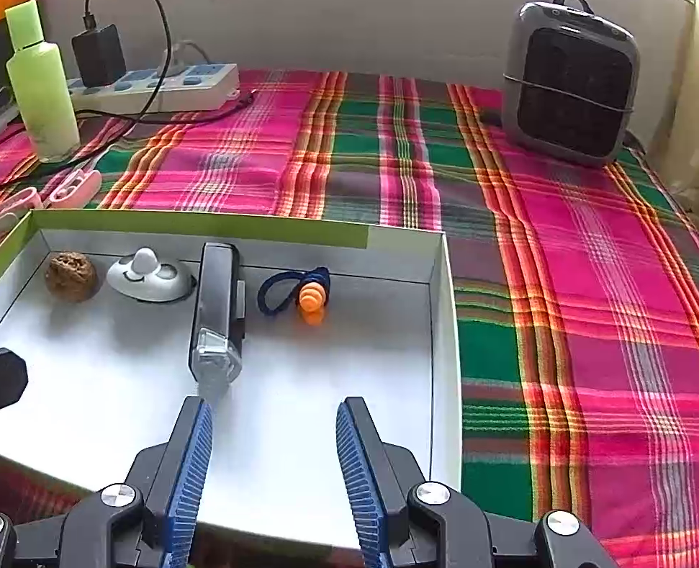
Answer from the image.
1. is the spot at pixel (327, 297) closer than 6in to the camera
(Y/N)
N
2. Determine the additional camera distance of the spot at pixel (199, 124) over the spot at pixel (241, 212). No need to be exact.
about 4in
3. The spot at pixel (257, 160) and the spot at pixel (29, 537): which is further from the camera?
the spot at pixel (257, 160)
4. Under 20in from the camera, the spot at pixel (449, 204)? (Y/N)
Y
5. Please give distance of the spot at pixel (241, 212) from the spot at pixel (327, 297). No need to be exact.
about 4in
